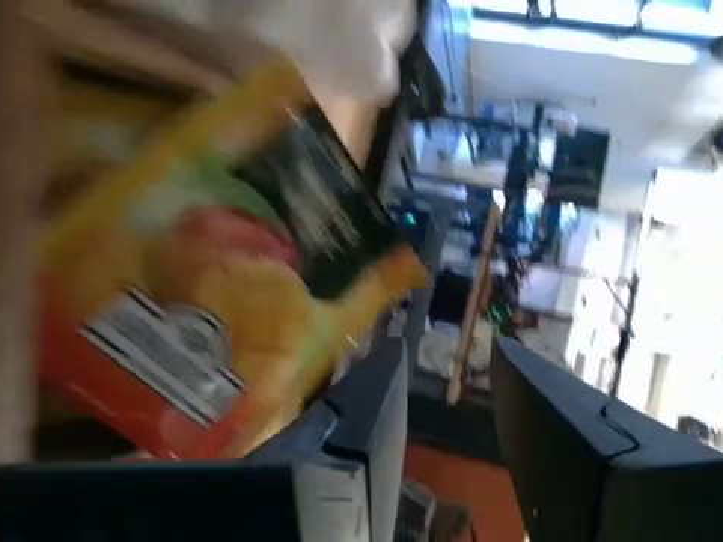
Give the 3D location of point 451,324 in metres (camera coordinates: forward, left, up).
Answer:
(2.941, -0.554, -0.326)

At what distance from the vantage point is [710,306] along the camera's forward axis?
3508mm

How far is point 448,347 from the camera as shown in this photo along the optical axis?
2.935 meters

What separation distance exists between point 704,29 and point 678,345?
2.523m

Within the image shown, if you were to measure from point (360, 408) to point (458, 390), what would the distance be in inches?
103.19

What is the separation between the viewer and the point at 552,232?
346.7 centimetres

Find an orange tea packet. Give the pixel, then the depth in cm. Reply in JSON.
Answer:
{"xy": [222, 303], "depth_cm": 11.3}

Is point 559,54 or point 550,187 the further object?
point 559,54

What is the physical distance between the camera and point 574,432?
0.202ft

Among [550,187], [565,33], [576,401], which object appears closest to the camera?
[576,401]

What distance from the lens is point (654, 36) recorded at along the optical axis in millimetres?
3740

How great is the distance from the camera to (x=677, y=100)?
3.870 meters

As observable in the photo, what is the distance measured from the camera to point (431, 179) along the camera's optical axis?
3.631m

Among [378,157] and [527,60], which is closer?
[378,157]

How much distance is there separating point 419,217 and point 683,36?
2817 millimetres

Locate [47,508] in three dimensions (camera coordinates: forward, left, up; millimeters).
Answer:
(37, 22, -17)

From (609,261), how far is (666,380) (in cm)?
103.1

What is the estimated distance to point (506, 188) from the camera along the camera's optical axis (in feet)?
11.178
